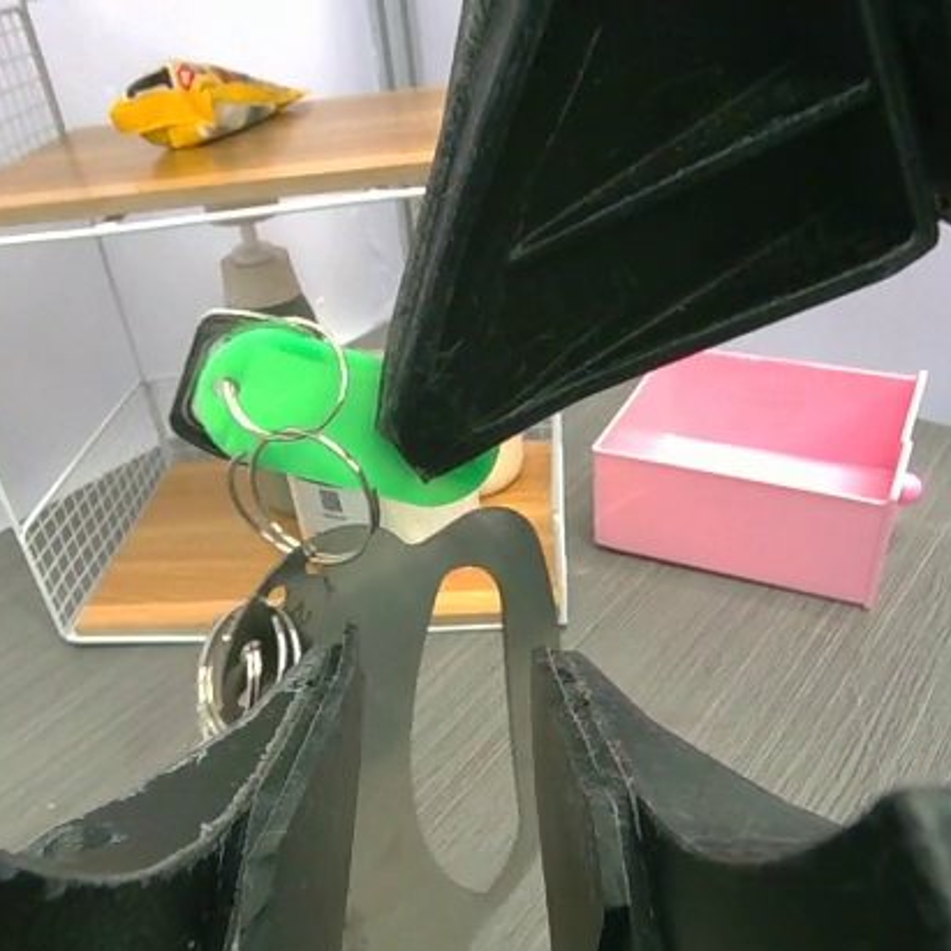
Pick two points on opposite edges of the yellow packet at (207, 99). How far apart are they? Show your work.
Actual size ≈ 3.9 cm
Opposite edges: (195, 147), (217, 66)
Size in the image = √((217 − 195)² + (147 − 66)²) = 84 px
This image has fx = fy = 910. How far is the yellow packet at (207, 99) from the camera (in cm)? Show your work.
Depth = focal length × actual size / size in the image = 910 × 3.9 / 84 = 42.2 cm
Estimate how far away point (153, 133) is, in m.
0.454
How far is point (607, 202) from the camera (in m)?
0.119
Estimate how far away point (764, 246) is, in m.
0.123
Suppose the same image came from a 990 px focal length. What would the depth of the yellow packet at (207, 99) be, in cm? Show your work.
Depth = focal length × actual size / size in the image = 990 × 3.9 / 84 = 46.0 cm
